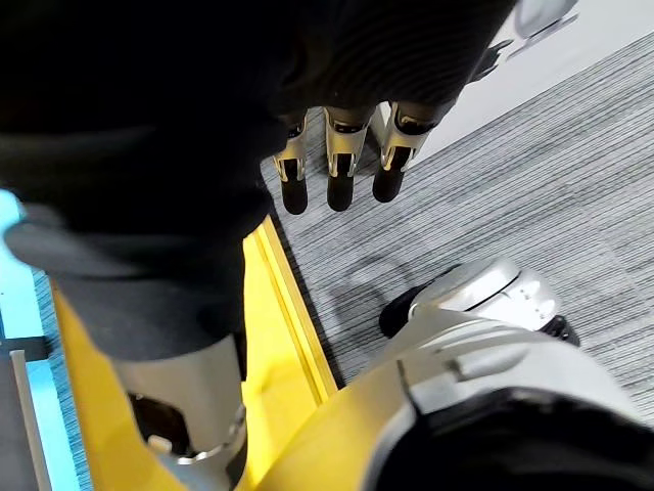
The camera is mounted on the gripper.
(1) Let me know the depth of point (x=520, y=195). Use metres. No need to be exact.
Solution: Maybe 0.48 metres.
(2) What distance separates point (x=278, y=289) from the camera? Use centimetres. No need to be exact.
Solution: 42 centimetres.
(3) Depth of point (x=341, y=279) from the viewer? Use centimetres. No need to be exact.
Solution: Around 58 centimetres.
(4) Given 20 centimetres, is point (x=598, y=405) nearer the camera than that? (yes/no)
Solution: Yes.
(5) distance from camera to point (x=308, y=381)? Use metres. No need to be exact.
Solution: Depth: 0.39 metres.
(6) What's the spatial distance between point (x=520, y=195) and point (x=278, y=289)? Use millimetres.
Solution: I'd say 407 millimetres.
